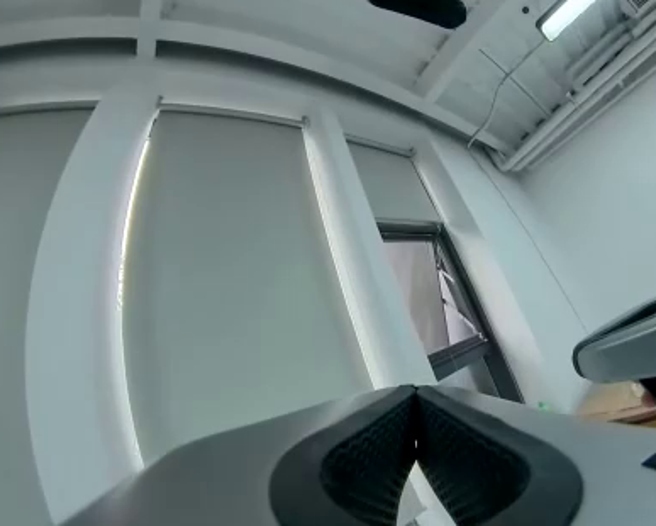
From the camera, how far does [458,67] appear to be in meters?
1.204

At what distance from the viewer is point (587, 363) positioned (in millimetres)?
101

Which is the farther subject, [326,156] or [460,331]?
[460,331]

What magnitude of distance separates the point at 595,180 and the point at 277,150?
2.656 metres

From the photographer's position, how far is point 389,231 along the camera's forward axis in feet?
4.462

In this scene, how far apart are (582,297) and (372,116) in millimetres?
2256

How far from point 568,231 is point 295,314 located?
99.82 inches

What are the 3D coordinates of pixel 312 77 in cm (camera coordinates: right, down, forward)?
(-14.8, -106.9, 135.4)

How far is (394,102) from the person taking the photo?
1633 mm

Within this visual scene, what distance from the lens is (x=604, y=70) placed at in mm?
1032

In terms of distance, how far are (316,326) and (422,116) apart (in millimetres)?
1751

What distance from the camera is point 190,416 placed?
63.7 centimetres

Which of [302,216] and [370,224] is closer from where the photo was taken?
[370,224]

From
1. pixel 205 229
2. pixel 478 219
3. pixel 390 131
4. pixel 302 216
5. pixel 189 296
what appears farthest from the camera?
pixel 390 131

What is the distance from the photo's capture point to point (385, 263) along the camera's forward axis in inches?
34.04

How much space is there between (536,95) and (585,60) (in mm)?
585

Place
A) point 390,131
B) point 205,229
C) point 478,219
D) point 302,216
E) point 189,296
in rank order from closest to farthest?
point 189,296 < point 205,229 < point 302,216 < point 478,219 < point 390,131

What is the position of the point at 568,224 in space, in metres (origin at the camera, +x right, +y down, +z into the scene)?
(2.227, -0.387, 1.712)

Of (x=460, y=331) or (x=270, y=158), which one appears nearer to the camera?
(x=270, y=158)

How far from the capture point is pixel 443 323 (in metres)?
1.440

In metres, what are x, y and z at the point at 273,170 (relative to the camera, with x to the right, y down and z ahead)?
(-0.251, -0.404, 1.147)

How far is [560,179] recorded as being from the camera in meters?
1.764

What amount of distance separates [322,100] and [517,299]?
1500 mm
